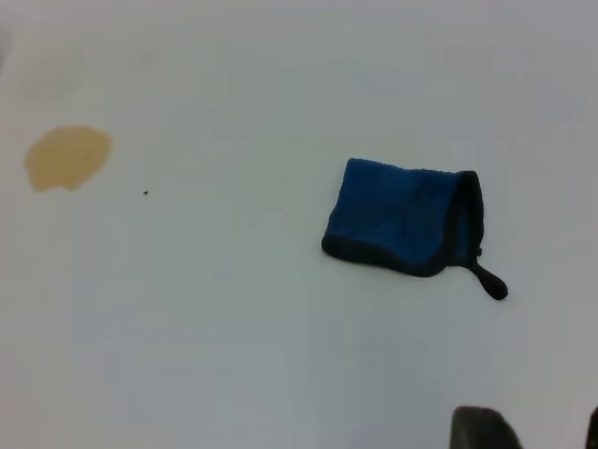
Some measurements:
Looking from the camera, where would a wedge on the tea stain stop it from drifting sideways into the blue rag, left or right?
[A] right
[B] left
A
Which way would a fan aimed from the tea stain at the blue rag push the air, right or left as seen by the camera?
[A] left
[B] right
B
